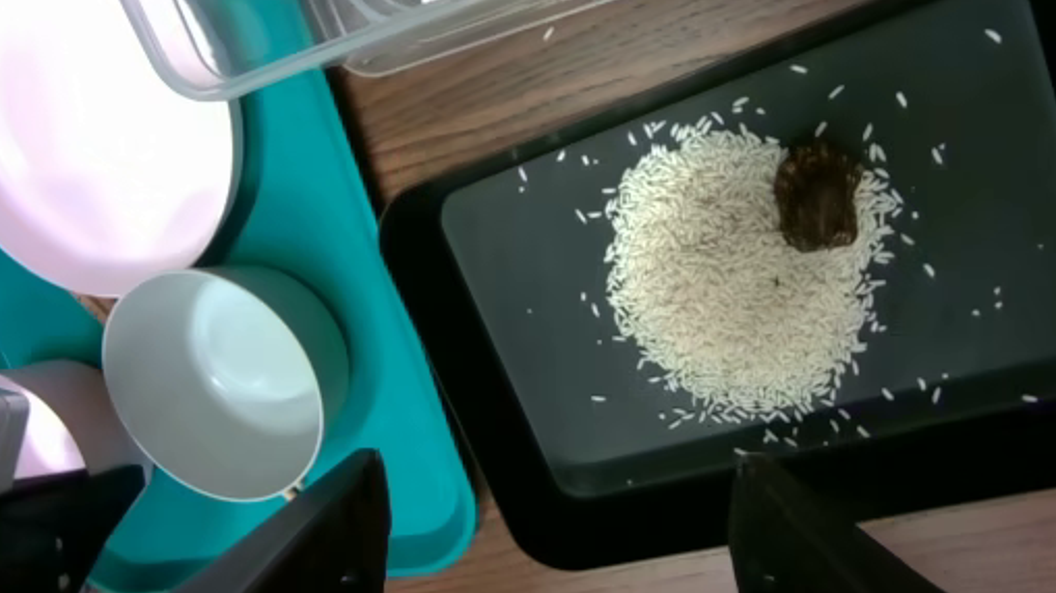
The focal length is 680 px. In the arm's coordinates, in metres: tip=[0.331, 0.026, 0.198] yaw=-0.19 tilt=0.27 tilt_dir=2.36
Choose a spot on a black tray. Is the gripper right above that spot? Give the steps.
Black tray: pixel (1034, 106)
Where the gripper would land: (664, 197)
Gap right in the image ≈ 0.133 m
Gap up in the image ≈ 0.041 m
Image right, in the arm's axes = (cos(yaw), sin(yaw)) = (cos(-0.19), sin(-0.19)) = (0.982, -0.189)
Image up, in the arm's axes = (-sin(yaw), cos(yaw)) = (0.189, 0.982)
Move = gap right * image right + gap up * image up = 0.133 * (0.982, -0.189) + 0.041 * (0.189, 0.982) = (0.138, 0.015) m
Goal = tip + move = (0.331, 0.026) + (0.138, 0.015) = (0.469, 0.041) m
Length of the move = sqrt(0.138^2 + 0.015^2) = 0.139 m
Lined up (within 0.02 m)? 0.139 >= 0.02, so no
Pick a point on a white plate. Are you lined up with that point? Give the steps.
White plate: pixel (86, 158)
Where the gripper would land: (664, 197)
Gap right in the image ≈ -0.298 m
Gap up in the image ≈ 0.004 m
Image right, in the arm's axes = (cos(yaw), sin(yaw)) = (cos(-0.19), sin(-0.19)) = (0.982, -0.189)
Image up, in the arm's axes = (-sin(yaw), cos(yaw)) = (0.189, 0.982)
Move = gap right * image right + gap up * image up = -0.298 * (0.982, -0.189) + 0.004 * (0.189, 0.982) = (-0.292, 0.060) m
Goal = tip + move = (0.331, 0.026) + (-0.292, 0.060) = (0.039, 0.086) m
Length of the move = sqrt((-0.292)^2 + 0.060^2) = 0.298 m
Lined up (within 0.02 m)? 0.298 >= 0.02, so no
